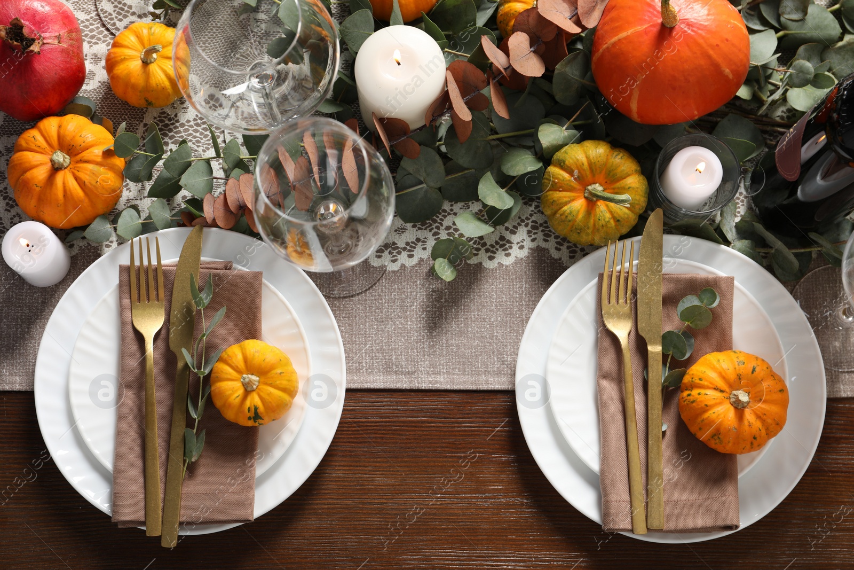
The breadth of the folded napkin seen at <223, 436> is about 100 mm.
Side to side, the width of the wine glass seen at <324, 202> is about 90 mm.
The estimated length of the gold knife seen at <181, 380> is 233 mm.
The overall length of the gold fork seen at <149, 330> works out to 215 mm.
